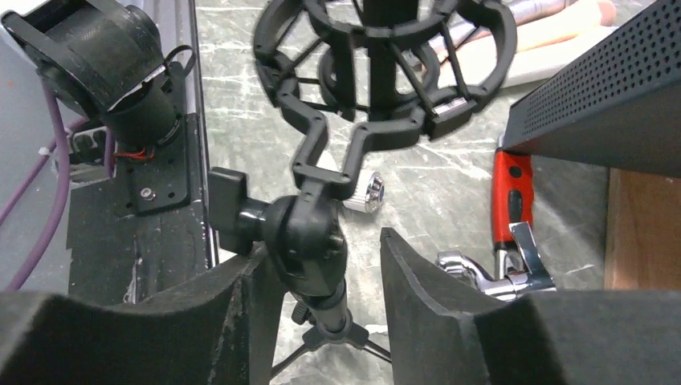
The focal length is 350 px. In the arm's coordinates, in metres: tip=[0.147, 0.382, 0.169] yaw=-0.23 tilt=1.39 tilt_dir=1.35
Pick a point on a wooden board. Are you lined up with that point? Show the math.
Wooden board: pixel (644, 200)
Going straight down, the gripper lands at: (333, 234)
Error right in the image ≈ 0.270 m
Error up in the image ≈ 0.091 m
Image right, in the arm's axes = (cos(yaw), sin(yaw)) = (cos(-0.23), sin(-0.23)) = (0.974, -0.228)
Image up, in the arm's axes = (-sin(yaw), cos(yaw)) = (0.228, 0.974)
Move = error right · image right + error up · image up = 0.270 · (0.974, -0.228) + 0.091 · (0.228, 0.974) = (0.284, 0.027) m
Target = tip + move = (0.147, 0.382) + (0.284, 0.027) = (0.431, 0.409) m
Distance to move = √(0.284² + 0.027²) = 0.285 m
Lined up (within 0.02 m)? 0.285 ≥ 0.02, so no
